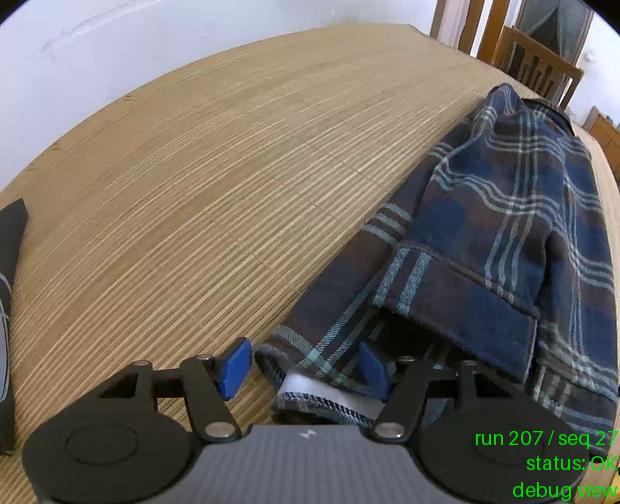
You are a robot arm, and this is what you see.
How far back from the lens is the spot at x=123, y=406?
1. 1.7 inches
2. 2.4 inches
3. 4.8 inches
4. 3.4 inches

2

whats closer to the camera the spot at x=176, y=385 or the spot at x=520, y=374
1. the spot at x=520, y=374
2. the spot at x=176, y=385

2

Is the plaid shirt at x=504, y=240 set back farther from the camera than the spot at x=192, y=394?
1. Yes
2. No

1

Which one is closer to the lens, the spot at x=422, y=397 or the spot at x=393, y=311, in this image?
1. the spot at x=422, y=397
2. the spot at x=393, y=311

1

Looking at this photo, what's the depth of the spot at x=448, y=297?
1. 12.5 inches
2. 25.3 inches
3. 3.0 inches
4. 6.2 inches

4

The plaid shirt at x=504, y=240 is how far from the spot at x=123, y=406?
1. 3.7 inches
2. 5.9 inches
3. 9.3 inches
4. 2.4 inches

3

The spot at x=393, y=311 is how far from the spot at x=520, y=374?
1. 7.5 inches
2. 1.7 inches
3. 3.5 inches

3

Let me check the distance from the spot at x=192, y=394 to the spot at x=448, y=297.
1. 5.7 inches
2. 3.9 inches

1

